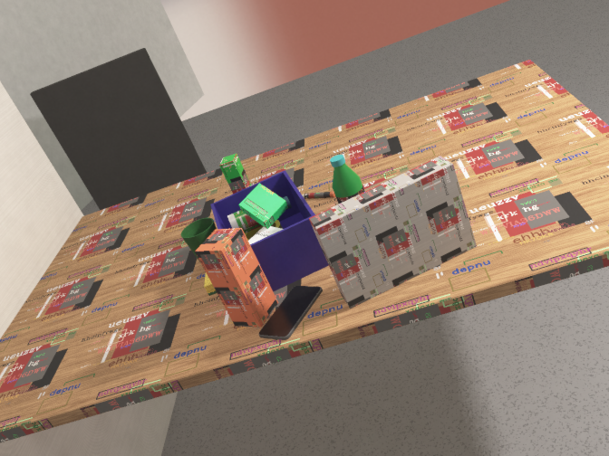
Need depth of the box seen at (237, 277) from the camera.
That's 119 centimetres.
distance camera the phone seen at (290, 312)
Looks like 123 centimetres.
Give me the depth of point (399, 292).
Estimated at 117 centimetres.
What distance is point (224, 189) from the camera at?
193 centimetres.
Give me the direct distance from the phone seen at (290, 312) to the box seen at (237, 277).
I get 13 centimetres.
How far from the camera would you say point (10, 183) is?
Somewhere near 187 centimetres.
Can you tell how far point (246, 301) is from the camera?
The depth is 121 centimetres.
